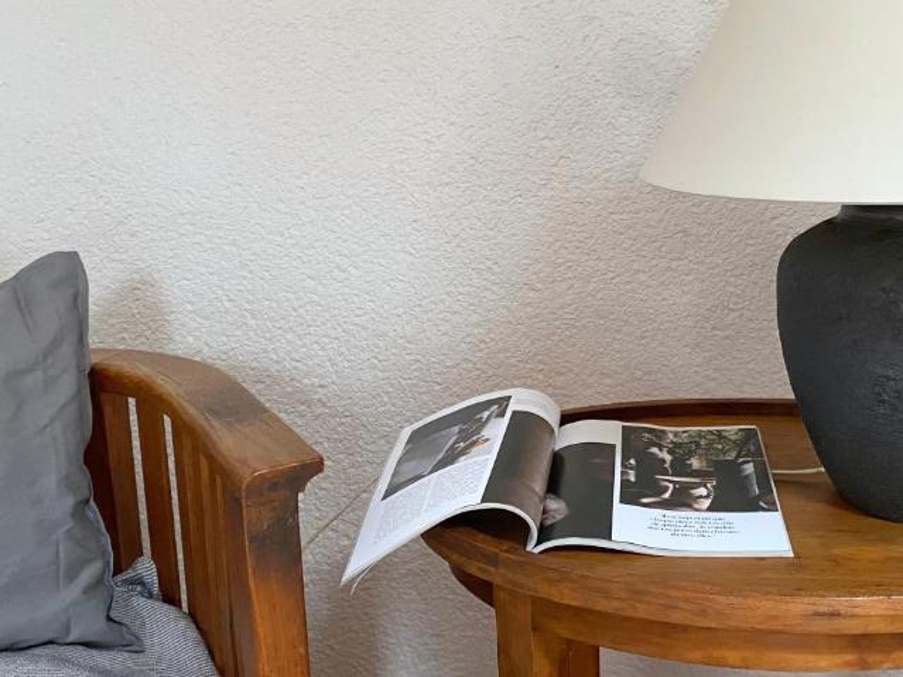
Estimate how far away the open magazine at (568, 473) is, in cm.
96.1
